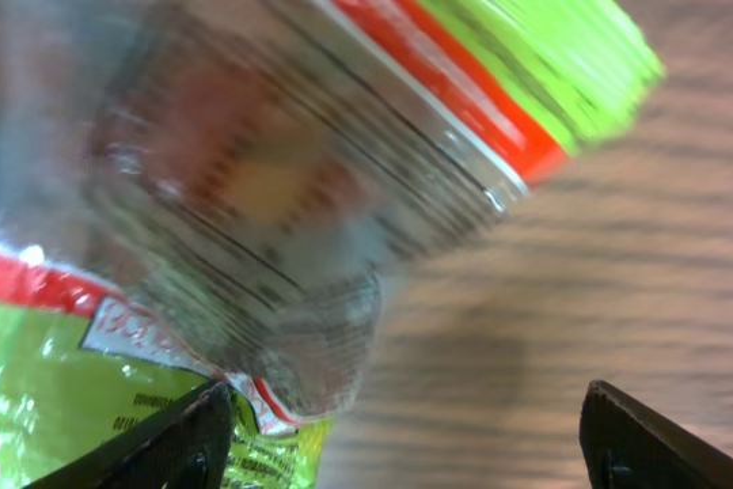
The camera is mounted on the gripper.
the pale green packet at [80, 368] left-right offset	left: 6.9 cm
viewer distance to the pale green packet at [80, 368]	9.3 cm
